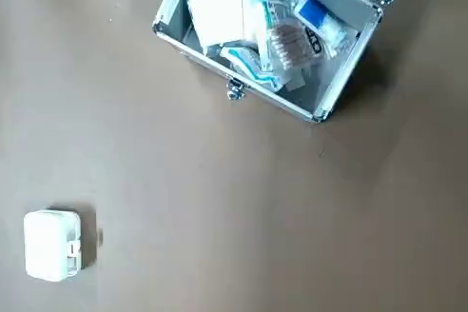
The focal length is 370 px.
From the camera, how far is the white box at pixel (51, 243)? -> Estimated at 58.0 centimeters.
